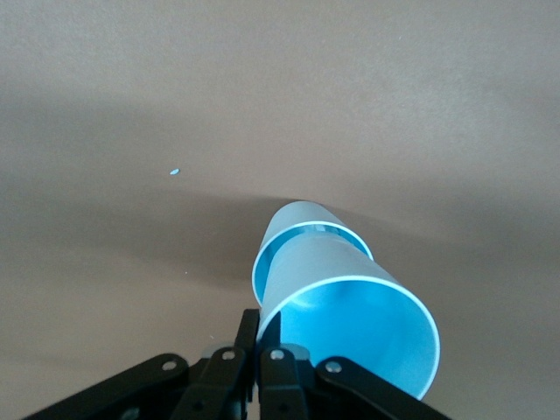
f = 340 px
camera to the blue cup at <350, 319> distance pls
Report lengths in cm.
19.9 centimeters
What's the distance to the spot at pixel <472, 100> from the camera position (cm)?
25.9 centimeters
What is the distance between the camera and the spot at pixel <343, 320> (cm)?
20.3 centimeters
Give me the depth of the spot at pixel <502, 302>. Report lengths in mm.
315 millimeters
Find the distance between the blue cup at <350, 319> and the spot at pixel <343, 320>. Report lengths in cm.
0.5 centimeters
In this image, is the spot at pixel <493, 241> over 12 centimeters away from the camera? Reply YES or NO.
YES
